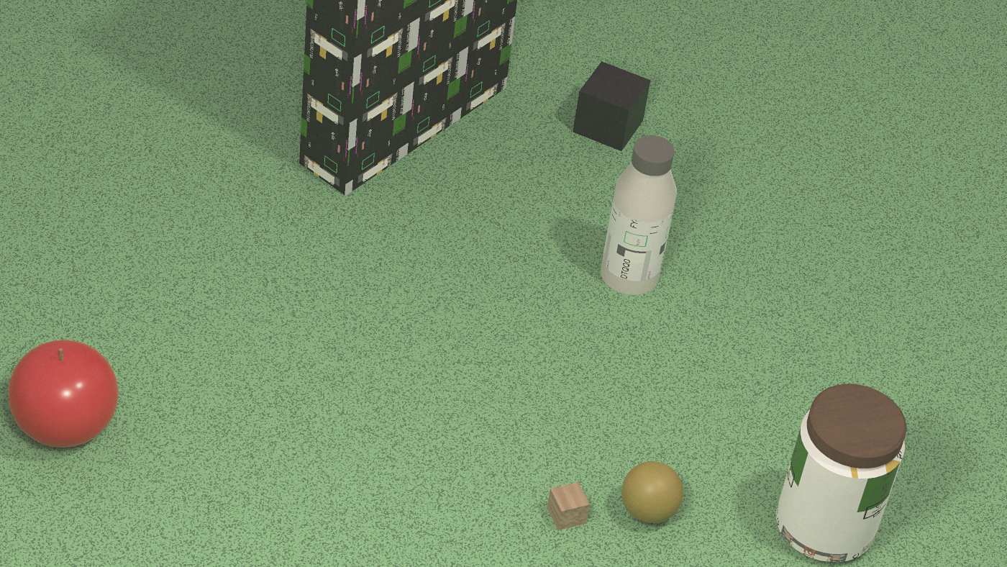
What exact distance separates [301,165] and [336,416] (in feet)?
0.869

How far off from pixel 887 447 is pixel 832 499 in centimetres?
5.5

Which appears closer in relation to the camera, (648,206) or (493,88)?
(648,206)

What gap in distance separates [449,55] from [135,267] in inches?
11.79

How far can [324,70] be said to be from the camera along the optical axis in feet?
5.615

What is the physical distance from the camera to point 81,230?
5.653 feet

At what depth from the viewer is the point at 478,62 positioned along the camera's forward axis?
1.828m

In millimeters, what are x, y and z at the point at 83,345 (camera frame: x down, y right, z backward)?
(43, -288, -1557)

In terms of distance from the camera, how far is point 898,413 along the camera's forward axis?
4.970 feet

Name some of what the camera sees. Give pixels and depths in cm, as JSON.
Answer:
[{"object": "cube", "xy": [567, 506], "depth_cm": 155.3}, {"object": "bottle", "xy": [640, 219], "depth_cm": 167.7}]

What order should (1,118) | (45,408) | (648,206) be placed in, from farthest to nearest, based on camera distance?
(1,118), (648,206), (45,408)

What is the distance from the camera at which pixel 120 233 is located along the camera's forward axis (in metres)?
1.725

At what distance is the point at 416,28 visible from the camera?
1.723 meters

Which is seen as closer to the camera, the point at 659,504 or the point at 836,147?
the point at 659,504

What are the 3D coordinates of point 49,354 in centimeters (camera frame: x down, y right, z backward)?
(4.8, -30.8, -154.1)

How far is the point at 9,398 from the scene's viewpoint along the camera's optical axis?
5.070 ft

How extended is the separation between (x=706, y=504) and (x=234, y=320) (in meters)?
0.373

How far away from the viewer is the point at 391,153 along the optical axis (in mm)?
1798
